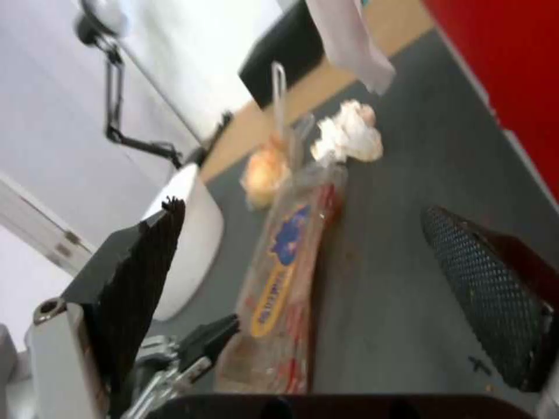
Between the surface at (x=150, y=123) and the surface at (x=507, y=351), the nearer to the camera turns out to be the surface at (x=507, y=351).
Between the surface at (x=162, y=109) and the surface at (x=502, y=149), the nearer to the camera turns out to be the surface at (x=502, y=149).
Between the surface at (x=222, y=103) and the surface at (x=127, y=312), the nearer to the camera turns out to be the surface at (x=127, y=312).
